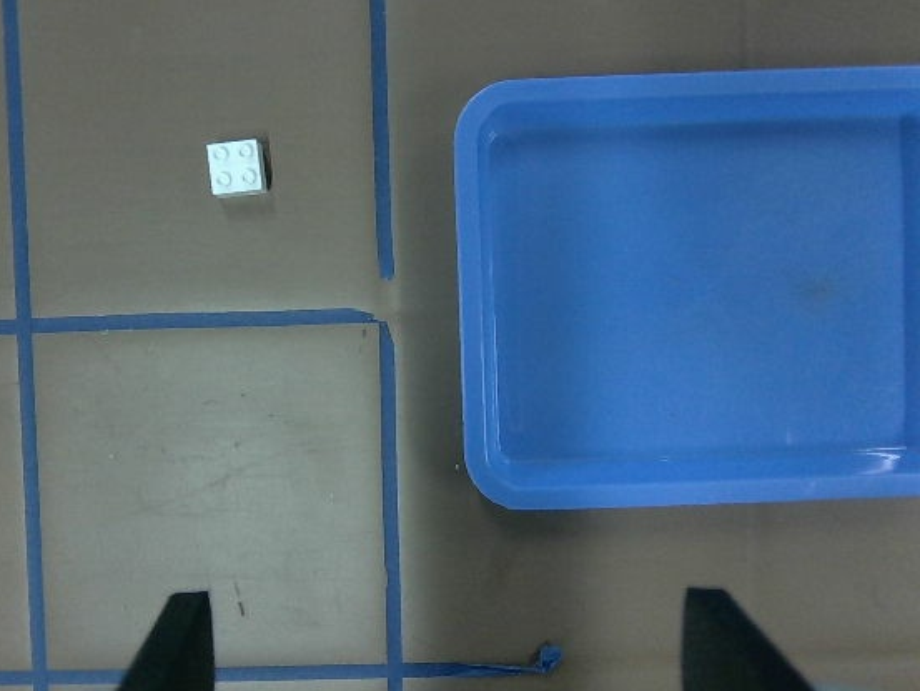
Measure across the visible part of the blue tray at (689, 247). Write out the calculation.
Physical size ≈ 26.0 cm
Edge pixels: (685, 75), (700, 501)
Apparent size = √((700 - 685)² + (501 - 75)²) = 426 px
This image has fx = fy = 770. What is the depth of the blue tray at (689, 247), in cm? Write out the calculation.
Distance from the camera = focal length × physical size / apparent size = 770 × 26.0 / 426 = 47.0 cm
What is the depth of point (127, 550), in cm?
51.7
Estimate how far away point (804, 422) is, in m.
0.506
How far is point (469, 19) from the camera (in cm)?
49.9
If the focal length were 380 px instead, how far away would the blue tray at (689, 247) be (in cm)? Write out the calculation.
Distance from the camera = focal length × physical size / apparent size = 380 × 26.0 / 426 = 23.2 cm
